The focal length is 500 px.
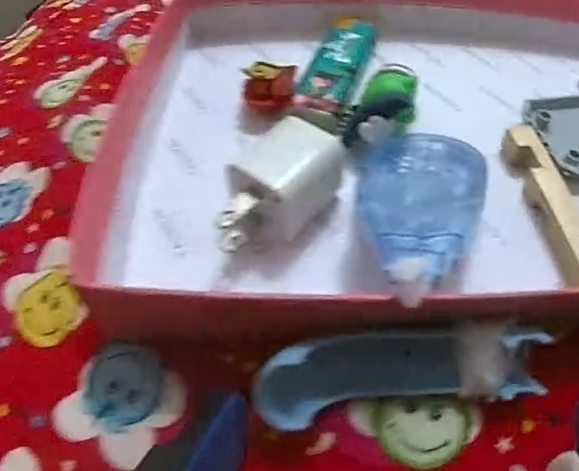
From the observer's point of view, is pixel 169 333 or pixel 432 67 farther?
pixel 432 67

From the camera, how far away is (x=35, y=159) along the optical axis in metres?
0.19

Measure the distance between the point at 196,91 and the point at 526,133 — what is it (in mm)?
141

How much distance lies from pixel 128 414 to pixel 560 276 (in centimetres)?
14.2

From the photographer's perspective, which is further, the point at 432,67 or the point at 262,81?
the point at 432,67

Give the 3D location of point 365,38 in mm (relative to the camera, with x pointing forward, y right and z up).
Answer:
(215, 32, 92)

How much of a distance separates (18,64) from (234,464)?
264mm

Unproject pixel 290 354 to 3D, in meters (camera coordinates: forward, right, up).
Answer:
(0.114, 0.000, -0.028)

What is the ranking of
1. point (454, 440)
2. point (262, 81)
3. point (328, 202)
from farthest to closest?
1. point (262, 81)
2. point (328, 202)
3. point (454, 440)

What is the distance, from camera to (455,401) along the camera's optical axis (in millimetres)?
125

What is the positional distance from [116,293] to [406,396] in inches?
3.19

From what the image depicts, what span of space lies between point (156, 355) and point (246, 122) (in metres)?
0.10

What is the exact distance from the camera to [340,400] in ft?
0.42

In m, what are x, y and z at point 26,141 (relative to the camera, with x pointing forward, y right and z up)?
(0.202, -0.124, 0.043)

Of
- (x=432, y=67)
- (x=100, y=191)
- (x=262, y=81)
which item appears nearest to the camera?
(x=100, y=191)

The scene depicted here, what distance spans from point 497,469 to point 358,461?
38 millimetres

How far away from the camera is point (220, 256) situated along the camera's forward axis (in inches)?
6.20

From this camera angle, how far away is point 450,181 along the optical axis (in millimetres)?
137

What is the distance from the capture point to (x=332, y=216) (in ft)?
0.54

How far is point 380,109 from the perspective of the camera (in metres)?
0.17

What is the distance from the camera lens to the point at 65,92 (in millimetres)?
222

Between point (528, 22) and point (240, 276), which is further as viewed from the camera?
point (528, 22)

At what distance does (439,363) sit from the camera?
0.12 metres
